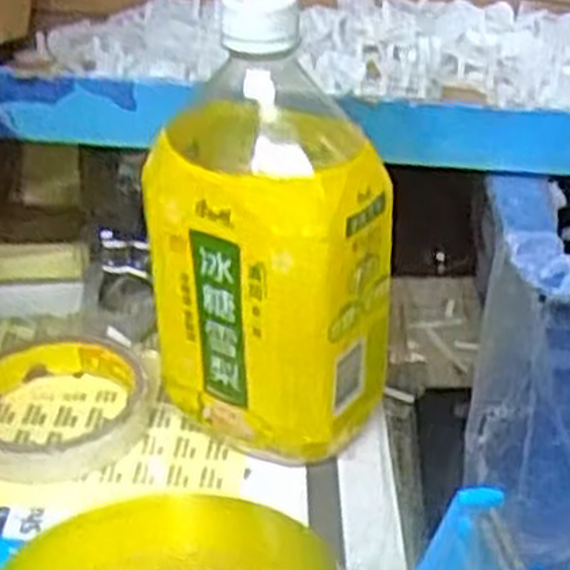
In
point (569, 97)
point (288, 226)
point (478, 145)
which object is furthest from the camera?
point (569, 97)

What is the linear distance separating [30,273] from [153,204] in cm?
19.1

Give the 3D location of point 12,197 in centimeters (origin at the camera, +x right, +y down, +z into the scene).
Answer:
(-16.6, -5.2, 66.7)

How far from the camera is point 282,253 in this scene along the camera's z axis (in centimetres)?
41.4

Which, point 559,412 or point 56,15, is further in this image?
point 56,15

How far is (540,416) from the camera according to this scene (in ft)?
1.548

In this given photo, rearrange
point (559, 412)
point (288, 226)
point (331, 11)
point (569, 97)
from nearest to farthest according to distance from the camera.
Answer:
1. point (288, 226)
2. point (559, 412)
3. point (569, 97)
4. point (331, 11)

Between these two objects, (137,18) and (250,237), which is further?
(137,18)

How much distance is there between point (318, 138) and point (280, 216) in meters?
0.077

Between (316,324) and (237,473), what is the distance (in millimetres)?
93

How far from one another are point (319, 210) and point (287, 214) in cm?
1.3

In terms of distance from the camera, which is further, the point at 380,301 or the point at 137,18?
the point at 137,18

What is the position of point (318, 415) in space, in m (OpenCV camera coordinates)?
(0.014, 0.057, 0.457)

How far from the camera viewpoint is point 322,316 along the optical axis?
0.433 metres

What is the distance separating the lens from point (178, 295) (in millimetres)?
457

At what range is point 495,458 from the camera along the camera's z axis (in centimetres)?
49.8

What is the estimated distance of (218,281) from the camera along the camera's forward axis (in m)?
0.438

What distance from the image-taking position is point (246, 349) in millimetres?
447

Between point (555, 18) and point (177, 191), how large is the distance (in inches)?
12.51

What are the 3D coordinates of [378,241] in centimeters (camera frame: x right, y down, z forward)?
(4.0, -1.8, 44.5)

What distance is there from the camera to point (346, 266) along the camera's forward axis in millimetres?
433

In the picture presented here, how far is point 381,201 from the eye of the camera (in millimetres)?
440

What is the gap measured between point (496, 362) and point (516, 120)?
0.378ft
